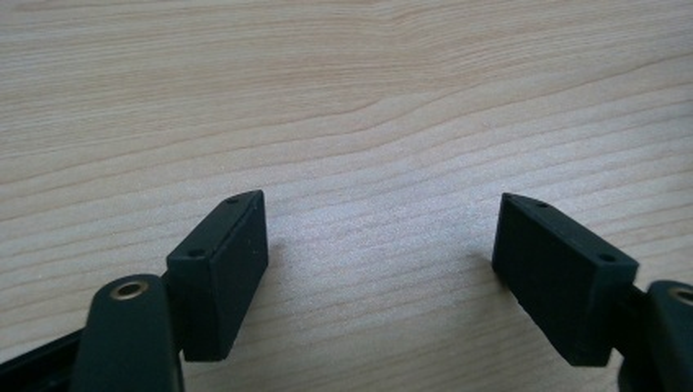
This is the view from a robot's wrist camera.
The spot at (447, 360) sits 0.09 m from the camera.
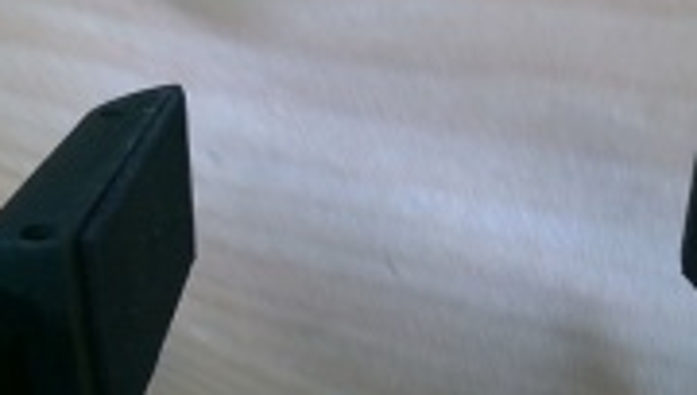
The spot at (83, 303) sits 0.07 m from the camera.
